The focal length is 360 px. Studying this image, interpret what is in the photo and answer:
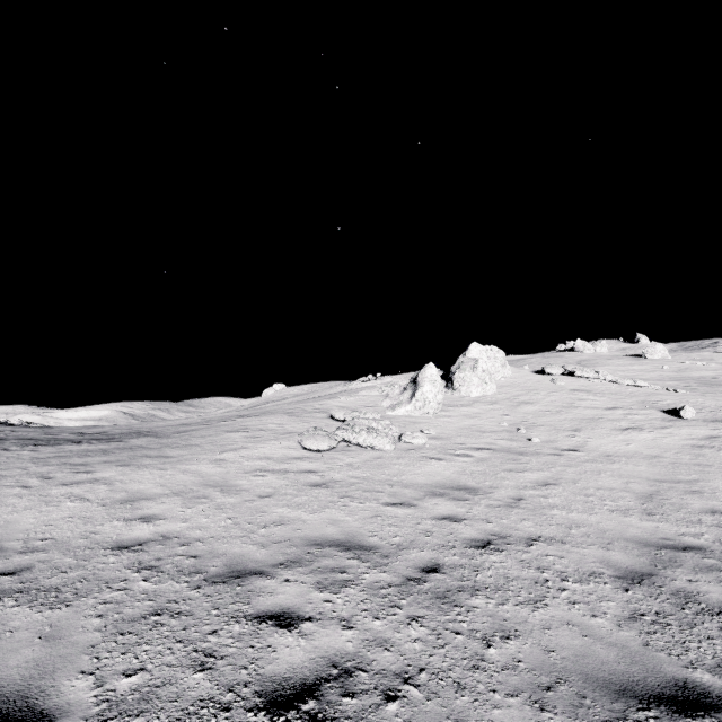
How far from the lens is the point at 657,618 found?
14.6 ft

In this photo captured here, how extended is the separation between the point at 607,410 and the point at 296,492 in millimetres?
15440

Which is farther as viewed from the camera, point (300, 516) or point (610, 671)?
point (300, 516)

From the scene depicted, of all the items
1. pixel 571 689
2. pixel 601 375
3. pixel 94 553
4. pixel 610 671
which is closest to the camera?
pixel 571 689

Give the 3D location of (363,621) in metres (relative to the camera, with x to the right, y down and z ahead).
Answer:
(0.03, 3.02, 4.19)

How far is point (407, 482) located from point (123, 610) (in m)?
6.58

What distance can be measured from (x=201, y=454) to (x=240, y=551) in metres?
6.58

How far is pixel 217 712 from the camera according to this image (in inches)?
117

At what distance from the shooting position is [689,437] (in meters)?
13.0

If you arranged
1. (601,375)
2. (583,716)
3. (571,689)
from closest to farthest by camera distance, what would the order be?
(583,716) < (571,689) < (601,375)

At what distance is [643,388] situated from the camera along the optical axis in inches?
824

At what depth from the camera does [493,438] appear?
45.8ft

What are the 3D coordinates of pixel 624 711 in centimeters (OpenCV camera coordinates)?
(229, 305, 314)

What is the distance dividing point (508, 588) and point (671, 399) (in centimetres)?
1869

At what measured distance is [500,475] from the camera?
32.9 ft

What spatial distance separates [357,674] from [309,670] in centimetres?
45

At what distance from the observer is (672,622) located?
440 centimetres

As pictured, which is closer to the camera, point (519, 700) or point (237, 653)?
point (519, 700)

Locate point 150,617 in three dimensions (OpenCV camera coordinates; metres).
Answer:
(-2.38, 2.90, 4.08)

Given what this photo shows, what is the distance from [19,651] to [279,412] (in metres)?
14.8

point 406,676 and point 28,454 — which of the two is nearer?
point 406,676

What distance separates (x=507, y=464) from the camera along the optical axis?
11.0 meters

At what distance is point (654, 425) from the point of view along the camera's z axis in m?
14.2
